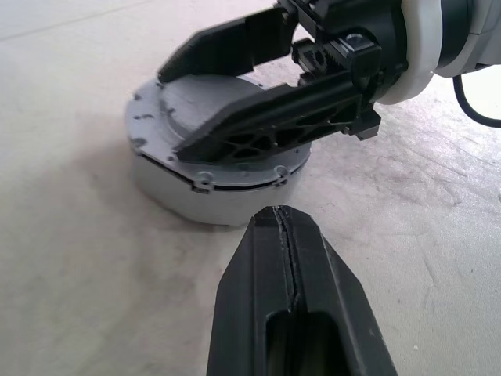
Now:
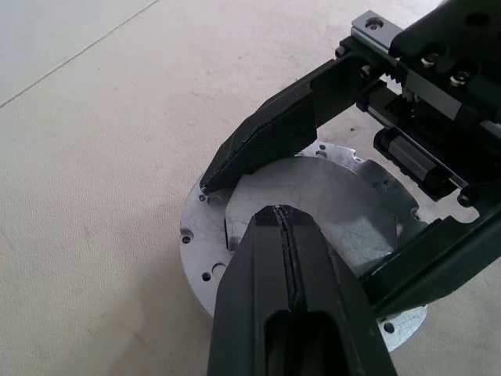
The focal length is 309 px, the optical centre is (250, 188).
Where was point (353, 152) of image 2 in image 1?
hidden
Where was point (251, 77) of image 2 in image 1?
hidden
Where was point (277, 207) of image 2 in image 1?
on the gripper
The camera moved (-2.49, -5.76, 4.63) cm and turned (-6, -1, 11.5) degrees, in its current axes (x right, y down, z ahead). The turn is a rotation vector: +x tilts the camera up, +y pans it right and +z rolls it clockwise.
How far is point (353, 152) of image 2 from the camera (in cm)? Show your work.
Same point in image 1: hidden, so can't triangulate
Depth: about 13.4 cm
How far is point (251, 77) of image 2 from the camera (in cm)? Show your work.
Same point in image 1: hidden, so can't triangulate
Depth: about 18.8 cm
